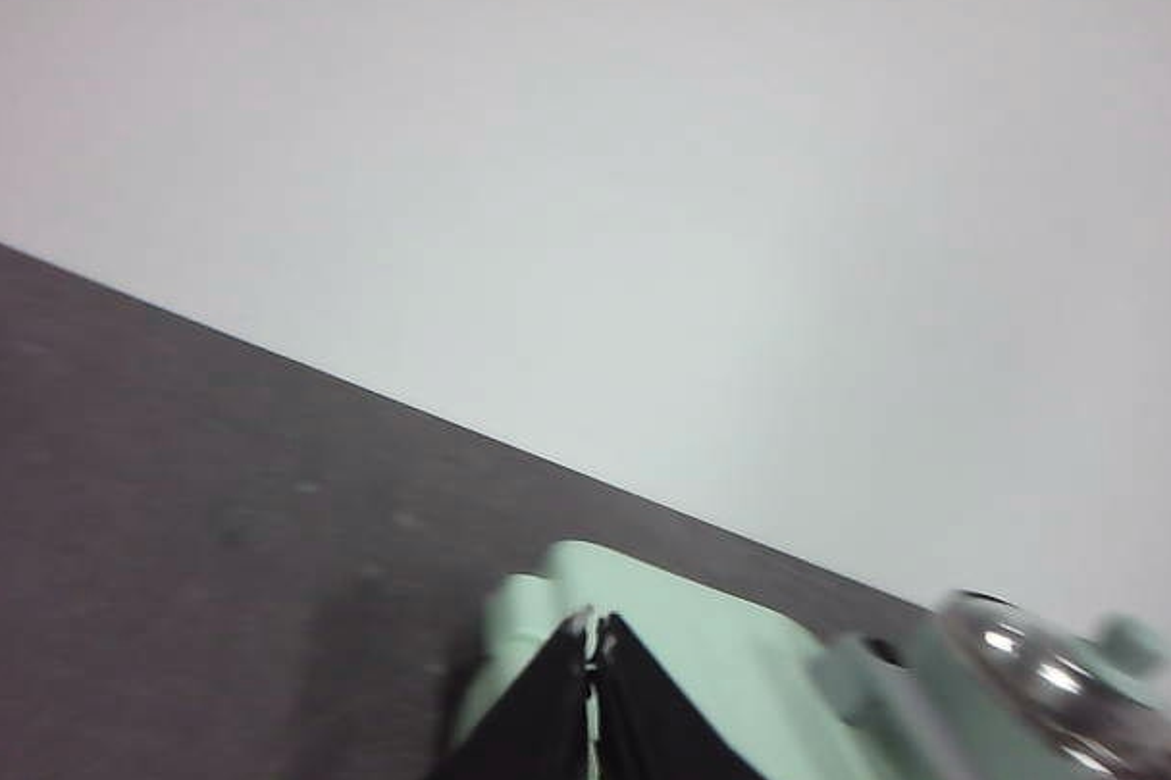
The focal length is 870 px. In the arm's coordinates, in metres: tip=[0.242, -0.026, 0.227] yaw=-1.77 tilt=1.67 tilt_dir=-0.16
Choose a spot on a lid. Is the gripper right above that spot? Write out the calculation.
Lid: pixel (1081, 692)
Where the gripper would land: below the image
Error right in the image: about 0.288 m
Error up in the image: about 0.272 m
Image right, in the arm's axes = (cos(yaw), sin(yaw)) = (cos(-1.77), sin(-1.77)) = (-0.198, -0.980)
Image up, in the arm's axes = (-sin(yaw), cos(yaw)) = (0.980, -0.198)
Move = error right * image right + error up * image up = 0.288 * (-0.198, -0.980) + 0.272 * (0.980, -0.198) = (0.210, -0.336) m
New position = tip + move = (0.242, -0.026) + (0.210, -0.336) = (0.452, -0.362) m
Distance to move = sqrt(0.210^2 + (-0.336)^2) = 0.396 m
Lined up (within 0.02 m)? 0.396 >= 0.02, so no
